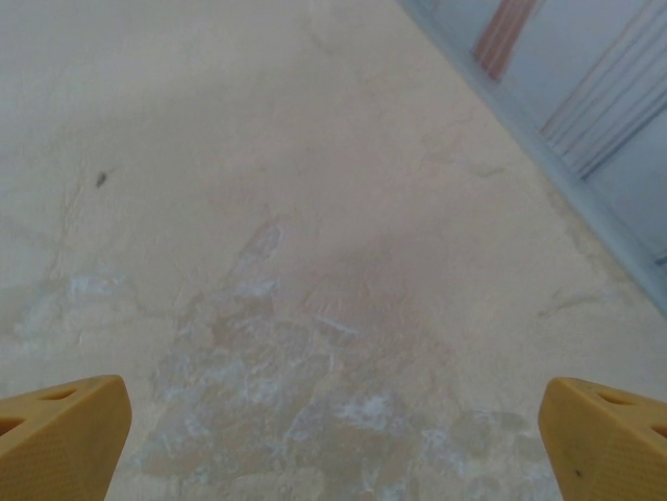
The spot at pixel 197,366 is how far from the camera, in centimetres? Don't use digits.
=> seventeen centimetres
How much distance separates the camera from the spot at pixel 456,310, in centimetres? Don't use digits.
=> nineteen centimetres
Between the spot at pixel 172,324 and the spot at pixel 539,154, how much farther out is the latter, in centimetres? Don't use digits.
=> six centimetres
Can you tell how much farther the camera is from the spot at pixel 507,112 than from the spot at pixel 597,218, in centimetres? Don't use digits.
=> four centimetres
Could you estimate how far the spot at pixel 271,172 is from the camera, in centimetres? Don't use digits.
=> twenty-two centimetres
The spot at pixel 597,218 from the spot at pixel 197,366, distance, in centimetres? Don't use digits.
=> twenty-two centimetres
